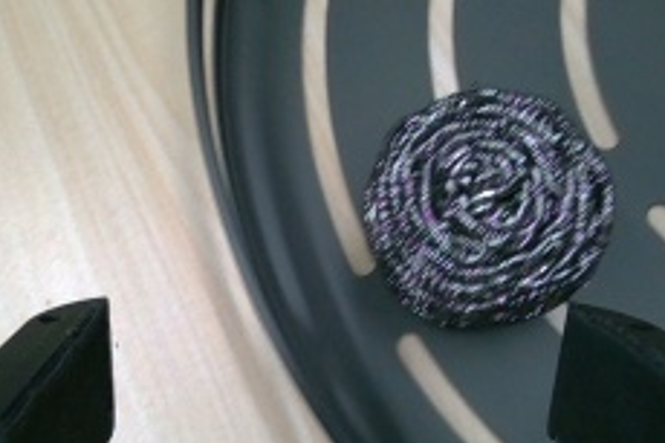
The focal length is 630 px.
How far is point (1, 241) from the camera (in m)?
0.20
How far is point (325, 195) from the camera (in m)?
0.19
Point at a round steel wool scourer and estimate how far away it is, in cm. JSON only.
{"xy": [487, 218], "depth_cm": 14.6}
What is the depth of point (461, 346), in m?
0.18
